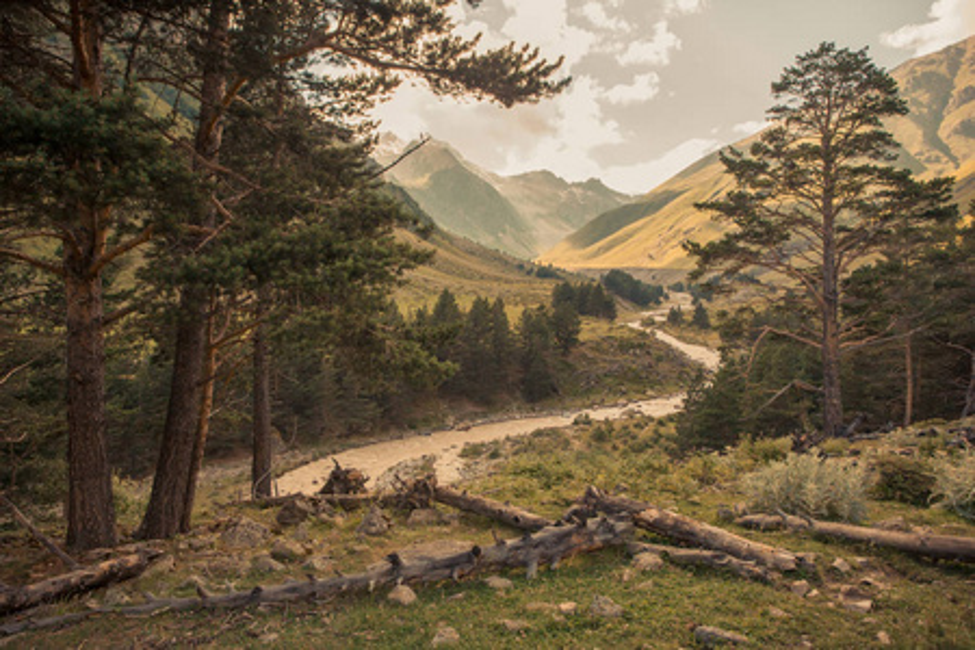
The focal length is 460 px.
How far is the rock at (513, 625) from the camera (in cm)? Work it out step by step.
Opposite edges: (499, 625), (531, 627)
True size ≈ 35.5 cm
Size in the image = √((531 - 499)² + (627 - 625)²) = 32 px
Distance from the camera = focal length × true size / size in the image = 460 × 35.5 / 32 = 510.3 cm
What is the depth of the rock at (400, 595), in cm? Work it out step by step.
Opposite edges: (386, 595), (416, 595)
True size ≈ 38.0 cm
Size in the image = 416 - 386 = 30 px
Distance from the camera = focal length × true size / size in the image = 460 × 38.0 / 30 = 582.7 cm
